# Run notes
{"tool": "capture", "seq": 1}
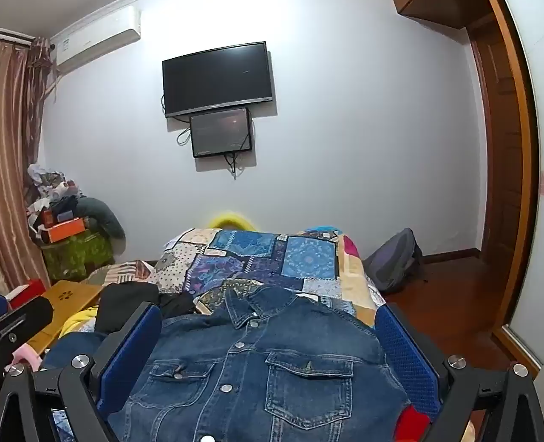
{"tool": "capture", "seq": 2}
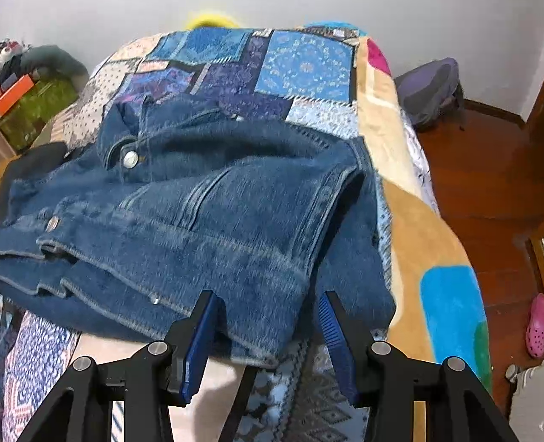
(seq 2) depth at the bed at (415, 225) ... 0.22m
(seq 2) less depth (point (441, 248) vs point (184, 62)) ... point (441, 248)
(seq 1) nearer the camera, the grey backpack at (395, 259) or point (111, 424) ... point (111, 424)
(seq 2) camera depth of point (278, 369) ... 0.14m
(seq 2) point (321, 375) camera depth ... 0.13m
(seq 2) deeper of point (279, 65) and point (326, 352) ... point (279, 65)
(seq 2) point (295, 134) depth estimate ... 0.21m
